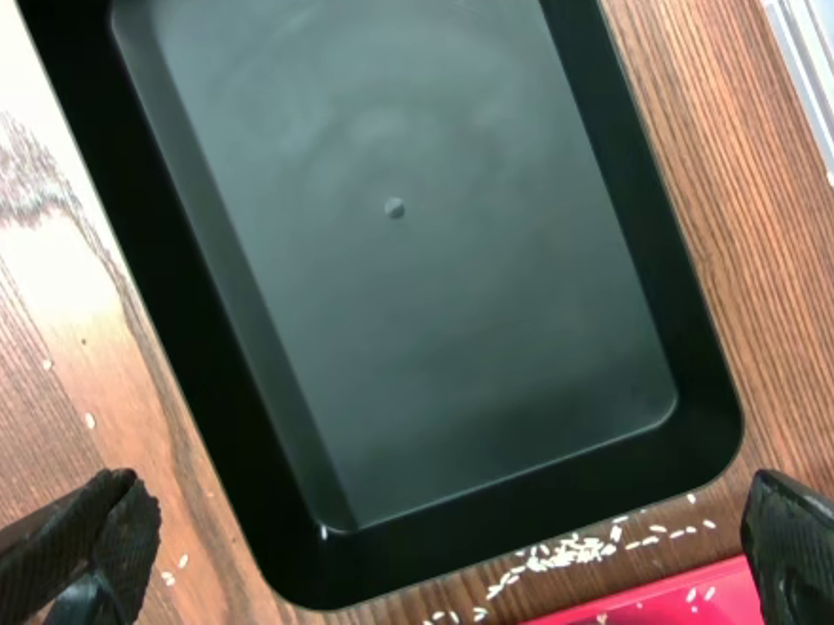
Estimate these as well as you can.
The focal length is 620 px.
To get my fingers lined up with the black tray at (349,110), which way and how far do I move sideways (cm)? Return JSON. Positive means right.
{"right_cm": -4}
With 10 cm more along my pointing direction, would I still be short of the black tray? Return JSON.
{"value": true}
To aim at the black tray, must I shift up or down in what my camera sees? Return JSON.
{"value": "up"}
